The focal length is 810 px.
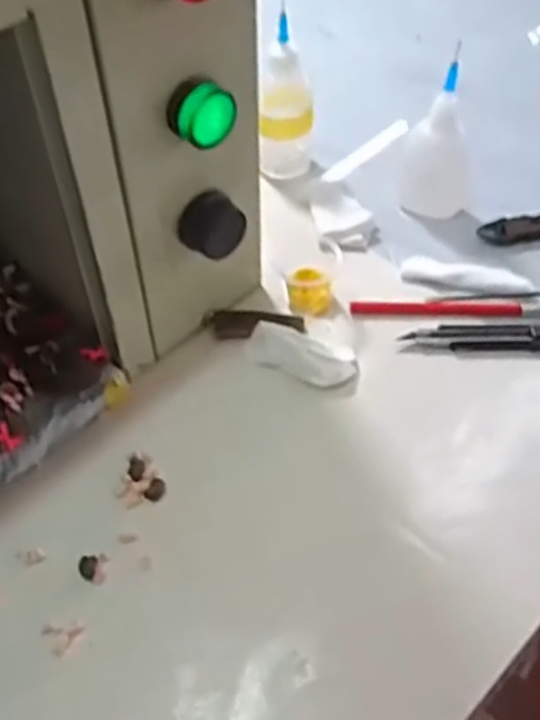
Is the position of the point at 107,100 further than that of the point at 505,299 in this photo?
No

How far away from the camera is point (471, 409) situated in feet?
1.40

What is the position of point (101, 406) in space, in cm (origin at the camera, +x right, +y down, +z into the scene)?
(-8.7, 2.4, 42.2)

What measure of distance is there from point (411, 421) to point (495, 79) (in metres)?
0.33

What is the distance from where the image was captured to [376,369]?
44.2cm

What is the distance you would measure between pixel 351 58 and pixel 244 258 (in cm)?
29.6

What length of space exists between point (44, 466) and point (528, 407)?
0.25 m

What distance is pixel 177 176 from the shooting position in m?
0.38

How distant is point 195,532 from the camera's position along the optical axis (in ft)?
1.28

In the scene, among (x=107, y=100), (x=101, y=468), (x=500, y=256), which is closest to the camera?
(x=107, y=100)

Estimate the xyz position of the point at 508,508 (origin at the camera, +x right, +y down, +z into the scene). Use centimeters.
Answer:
(12.0, 7.5, 40.1)

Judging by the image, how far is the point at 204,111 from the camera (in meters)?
0.34

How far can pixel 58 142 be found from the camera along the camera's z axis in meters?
0.32

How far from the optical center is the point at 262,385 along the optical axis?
437 millimetres

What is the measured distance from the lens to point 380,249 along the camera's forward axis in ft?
1.66

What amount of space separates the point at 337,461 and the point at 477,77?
1.172ft

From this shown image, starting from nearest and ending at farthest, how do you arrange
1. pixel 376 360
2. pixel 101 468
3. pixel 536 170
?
pixel 101 468 → pixel 376 360 → pixel 536 170

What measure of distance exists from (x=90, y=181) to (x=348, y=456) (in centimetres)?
18.8

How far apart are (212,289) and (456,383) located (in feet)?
0.48

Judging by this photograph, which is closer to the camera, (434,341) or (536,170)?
(434,341)

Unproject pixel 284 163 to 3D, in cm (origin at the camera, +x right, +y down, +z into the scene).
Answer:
(1.0, -13.2, 54.4)

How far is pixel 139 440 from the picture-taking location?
41.6 centimetres

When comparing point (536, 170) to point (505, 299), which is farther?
point (536, 170)
